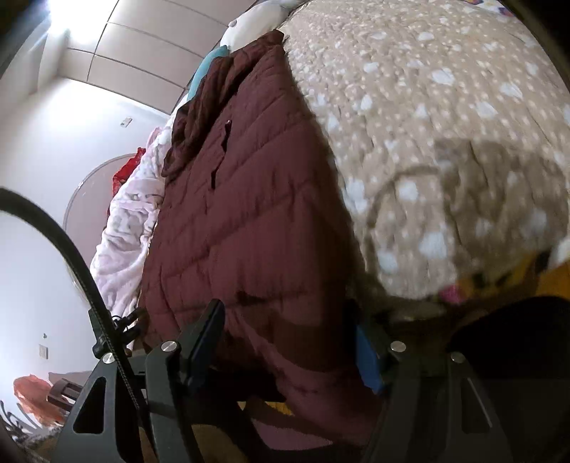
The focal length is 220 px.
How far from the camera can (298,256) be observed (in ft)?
0.323

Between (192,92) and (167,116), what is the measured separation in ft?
5.672

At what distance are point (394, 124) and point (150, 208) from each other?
39.81 inches

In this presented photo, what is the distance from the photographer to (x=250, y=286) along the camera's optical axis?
0.405 feet

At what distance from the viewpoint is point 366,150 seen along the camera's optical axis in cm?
9.6

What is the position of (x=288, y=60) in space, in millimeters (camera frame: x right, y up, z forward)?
(10, 242, 210)

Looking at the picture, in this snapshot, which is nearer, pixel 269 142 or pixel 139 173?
pixel 269 142

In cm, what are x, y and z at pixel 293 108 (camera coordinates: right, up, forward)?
(0.9, 9.8, 13.5)

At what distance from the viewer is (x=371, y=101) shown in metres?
0.098

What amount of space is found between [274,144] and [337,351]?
0.408 ft

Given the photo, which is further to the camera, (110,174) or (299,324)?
(110,174)

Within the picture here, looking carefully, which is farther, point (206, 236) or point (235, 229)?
point (206, 236)

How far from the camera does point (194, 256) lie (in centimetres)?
19.7

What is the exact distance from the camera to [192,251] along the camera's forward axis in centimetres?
20.3

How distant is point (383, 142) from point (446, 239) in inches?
2.12

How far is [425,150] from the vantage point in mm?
73

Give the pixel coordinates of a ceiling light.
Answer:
[68,21]

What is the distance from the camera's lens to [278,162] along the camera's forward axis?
12.0 centimetres
